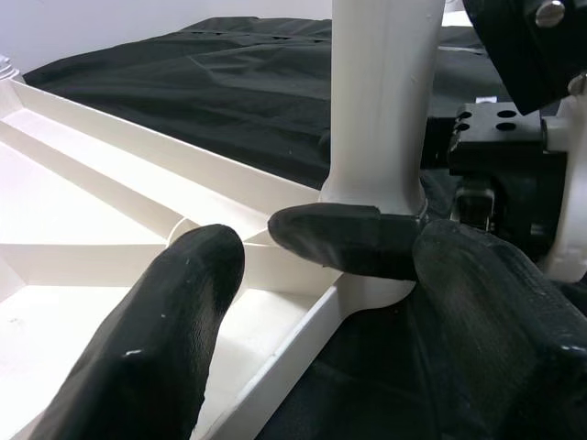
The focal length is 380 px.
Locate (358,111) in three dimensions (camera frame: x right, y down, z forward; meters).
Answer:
(0.023, -0.039, 0.134)

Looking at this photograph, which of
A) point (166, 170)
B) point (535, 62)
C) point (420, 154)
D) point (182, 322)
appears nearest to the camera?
point (182, 322)

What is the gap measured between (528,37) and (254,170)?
0.480 feet

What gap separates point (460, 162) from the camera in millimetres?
136

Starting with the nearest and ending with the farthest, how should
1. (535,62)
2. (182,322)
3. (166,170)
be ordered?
(182,322) → (535,62) → (166,170)

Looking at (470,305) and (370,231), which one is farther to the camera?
(370,231)

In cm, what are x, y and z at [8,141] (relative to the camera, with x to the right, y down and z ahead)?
(-26.6, -7.3, 34.2)

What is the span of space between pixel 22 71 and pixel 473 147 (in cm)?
52.2

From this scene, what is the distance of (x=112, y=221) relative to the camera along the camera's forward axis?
24.7 cm

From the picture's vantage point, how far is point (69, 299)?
7.54 inches

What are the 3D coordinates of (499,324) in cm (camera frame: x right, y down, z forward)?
(3.4, 1.8, 6.2)

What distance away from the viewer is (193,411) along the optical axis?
2.67 inches

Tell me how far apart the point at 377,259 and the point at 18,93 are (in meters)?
0.464

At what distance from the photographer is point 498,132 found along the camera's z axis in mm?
132

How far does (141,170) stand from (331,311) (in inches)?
7.82

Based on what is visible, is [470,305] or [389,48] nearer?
[470,305]

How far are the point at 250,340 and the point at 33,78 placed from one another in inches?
18.82

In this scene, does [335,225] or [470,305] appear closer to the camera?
[470,305]

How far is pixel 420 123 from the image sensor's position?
0.139 metres

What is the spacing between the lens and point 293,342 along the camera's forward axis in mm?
132

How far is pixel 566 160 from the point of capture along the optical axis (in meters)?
0.119

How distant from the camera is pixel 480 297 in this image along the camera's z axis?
0.067m

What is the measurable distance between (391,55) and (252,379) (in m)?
0.112
